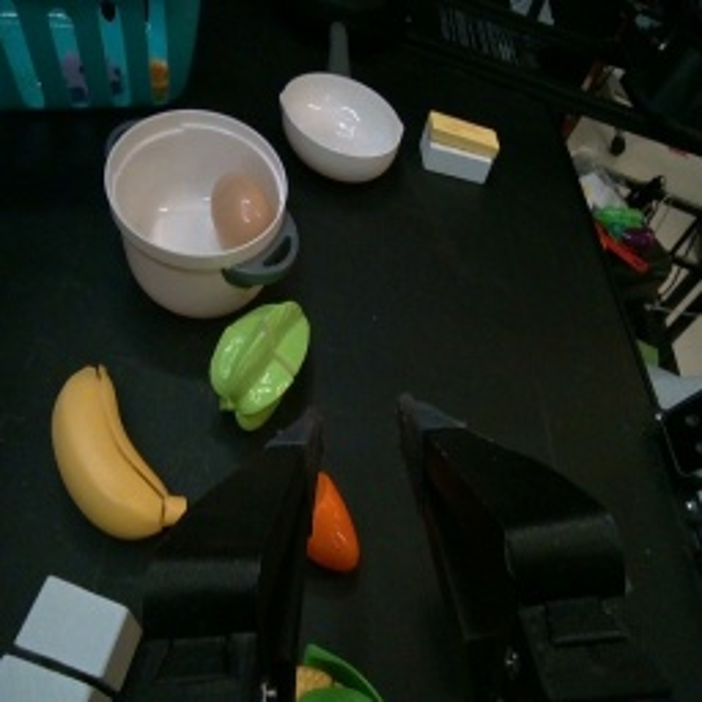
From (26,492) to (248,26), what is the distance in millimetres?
471

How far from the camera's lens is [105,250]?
336mm

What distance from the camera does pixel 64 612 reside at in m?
0.19

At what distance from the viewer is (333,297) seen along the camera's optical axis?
0.36 meters

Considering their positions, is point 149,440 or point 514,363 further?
point 514,363

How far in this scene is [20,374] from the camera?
276 mm

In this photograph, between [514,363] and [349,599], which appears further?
[514,363]

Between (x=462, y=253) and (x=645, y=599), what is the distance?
260 millimetres

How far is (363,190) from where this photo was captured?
0.44 meters

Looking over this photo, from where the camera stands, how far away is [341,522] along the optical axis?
0.813 ft

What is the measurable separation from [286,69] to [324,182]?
0.15 metres

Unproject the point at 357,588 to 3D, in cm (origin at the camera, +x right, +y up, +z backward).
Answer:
(0.3, -10.6, -26.0)

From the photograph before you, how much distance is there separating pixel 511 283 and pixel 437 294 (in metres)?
0.09

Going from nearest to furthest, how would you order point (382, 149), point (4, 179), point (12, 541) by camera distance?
1. point (12, 541)
2. point (4, 179)
3. point (382, 149)

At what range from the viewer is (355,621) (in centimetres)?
25.1

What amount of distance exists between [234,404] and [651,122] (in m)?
0.65

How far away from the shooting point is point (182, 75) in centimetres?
41.5

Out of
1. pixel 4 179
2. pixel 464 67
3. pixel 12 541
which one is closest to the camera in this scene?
pixel 12 541

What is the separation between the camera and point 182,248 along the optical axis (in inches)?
13.28

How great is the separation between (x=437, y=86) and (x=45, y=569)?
56.4 centimetres

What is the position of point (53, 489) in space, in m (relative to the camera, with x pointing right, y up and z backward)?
(-0.175, -0.059, -0.249)

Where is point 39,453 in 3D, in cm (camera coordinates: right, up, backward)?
(-18.9, -4.5, -25.7)
